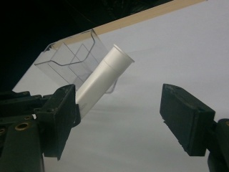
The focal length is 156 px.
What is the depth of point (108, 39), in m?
0.421
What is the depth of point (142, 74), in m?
0.273
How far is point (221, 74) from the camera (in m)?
0.197
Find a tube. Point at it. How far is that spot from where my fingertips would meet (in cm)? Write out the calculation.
Where the fingertips would meet: at (117, 94), depth ~ 11.2 cm
Tube: at (101, 79), depth ~ 15.2 cm
Forward = object depth - fingertip depth = 15.2 - 11.2 = 4.0 cm
Right of the fingertips ~ -1.2 cm
Down from the fingertips ~ -1.2 cm
Total distance = sqrt(forward**2 + right**2 + down**2) = sqrt(4.0**2 + (-1.2)**2 + (-1.2)**2) = 4.3 cm
